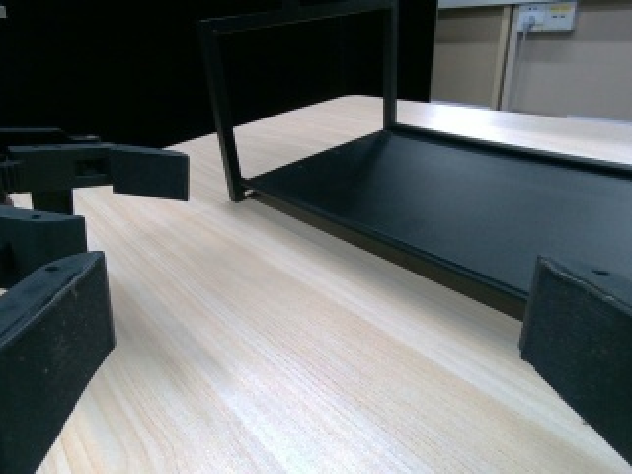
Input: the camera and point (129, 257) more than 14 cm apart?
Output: Yes
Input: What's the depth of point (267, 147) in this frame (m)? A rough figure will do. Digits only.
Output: 0.50
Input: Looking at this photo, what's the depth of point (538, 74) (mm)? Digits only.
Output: 1512
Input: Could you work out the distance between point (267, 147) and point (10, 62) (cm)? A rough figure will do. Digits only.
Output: 90
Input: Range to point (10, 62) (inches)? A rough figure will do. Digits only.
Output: 39
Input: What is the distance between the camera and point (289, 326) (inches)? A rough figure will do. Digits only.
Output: 9
